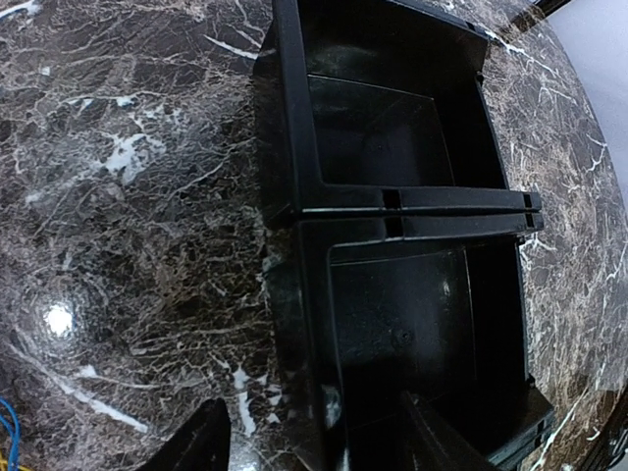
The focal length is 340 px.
the small glare @ column 60, row 316 or the marble @ column 135, row 318 closer to end-of-arm tool: the marble
the black three-compartment tray @ column 397, row 304 fingertip range: 0.114 meters
